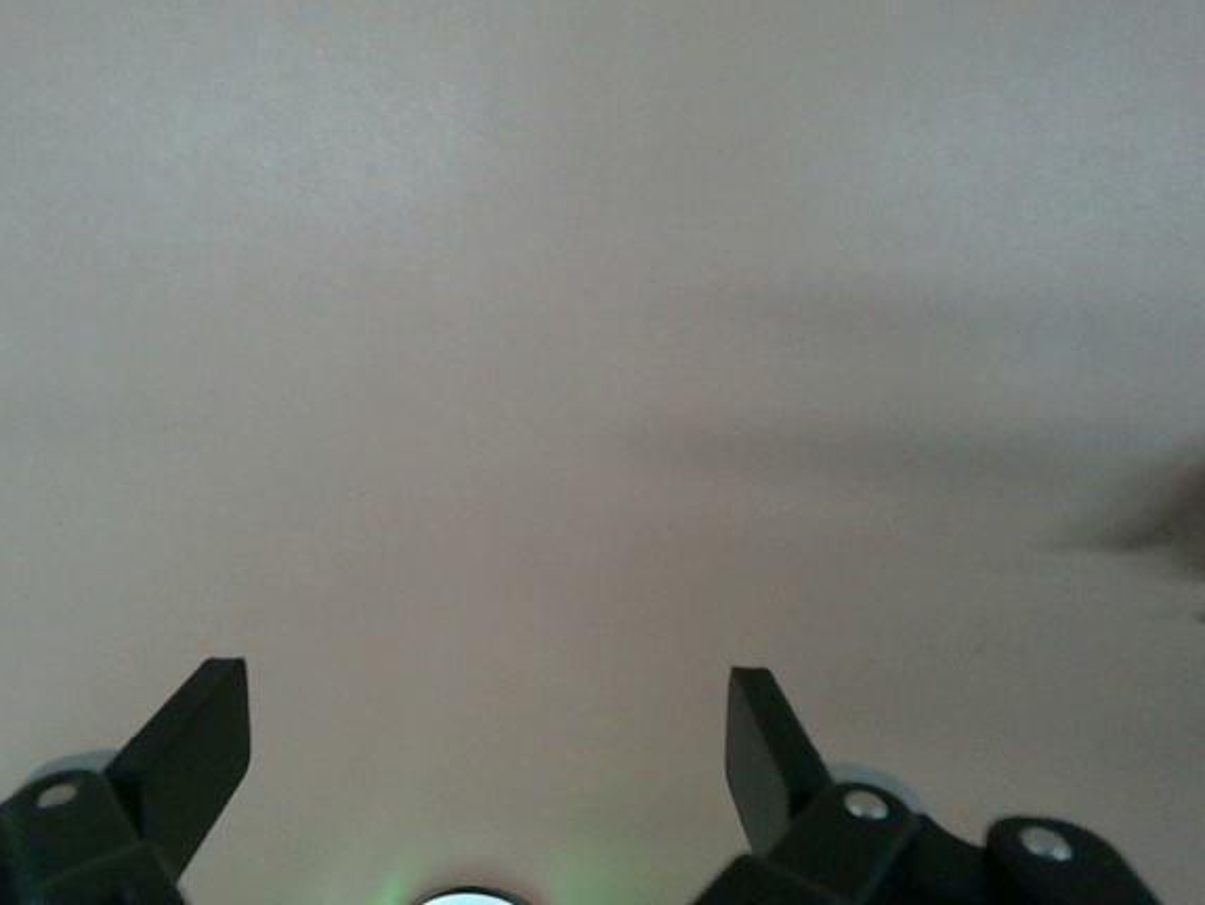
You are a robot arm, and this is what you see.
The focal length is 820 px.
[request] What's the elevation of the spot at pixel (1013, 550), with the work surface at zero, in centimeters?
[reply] 0.0 cm
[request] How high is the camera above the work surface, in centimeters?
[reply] 57.2 cm
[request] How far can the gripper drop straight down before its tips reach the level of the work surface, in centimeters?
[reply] 42.6 cm
